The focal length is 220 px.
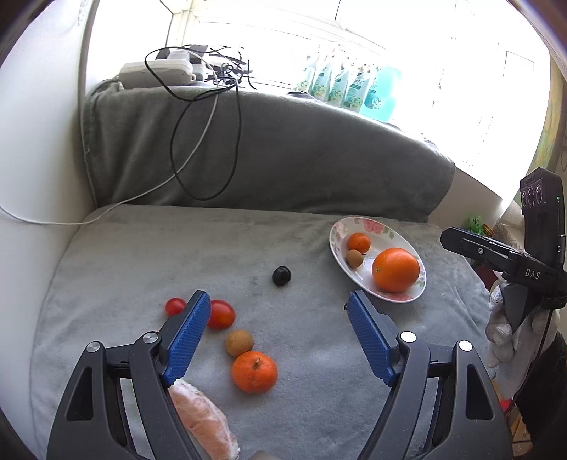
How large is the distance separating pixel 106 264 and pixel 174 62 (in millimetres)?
311

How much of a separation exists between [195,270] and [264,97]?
26.1 centimetres

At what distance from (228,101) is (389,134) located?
11.77 inches

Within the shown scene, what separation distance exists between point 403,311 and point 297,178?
0.281m

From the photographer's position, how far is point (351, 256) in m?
0.308

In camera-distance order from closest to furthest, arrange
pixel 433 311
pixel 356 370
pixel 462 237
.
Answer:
pixel 462 237 < pixel 356 370 < pixel 433 311

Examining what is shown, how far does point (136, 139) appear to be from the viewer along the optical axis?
258 mm

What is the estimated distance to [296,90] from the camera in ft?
2.030

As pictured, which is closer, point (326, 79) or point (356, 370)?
point (356, 370)

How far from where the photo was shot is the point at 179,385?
0.440 ft

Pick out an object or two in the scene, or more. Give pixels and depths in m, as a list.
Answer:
- longan [240,342]: 0.184 m
- power strip [159,69]: 0.216 m
- small mandarin [359,242]: 0.320 m
- floral plate [406,299]: 0.251 m
- dark plum [282,275]: 0.262 m

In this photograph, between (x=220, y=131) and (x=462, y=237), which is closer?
(x=462, y=237)

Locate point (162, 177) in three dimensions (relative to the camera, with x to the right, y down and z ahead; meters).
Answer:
(-0.194, -0.096, 0.315)

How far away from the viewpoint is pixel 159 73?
219 millimetres

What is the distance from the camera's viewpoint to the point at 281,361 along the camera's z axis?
193 mm

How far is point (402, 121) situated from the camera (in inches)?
45.10

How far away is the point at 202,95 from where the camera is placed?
0.804 ft

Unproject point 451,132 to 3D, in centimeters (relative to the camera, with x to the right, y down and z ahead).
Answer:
(139.1, -82.9, 119.6)
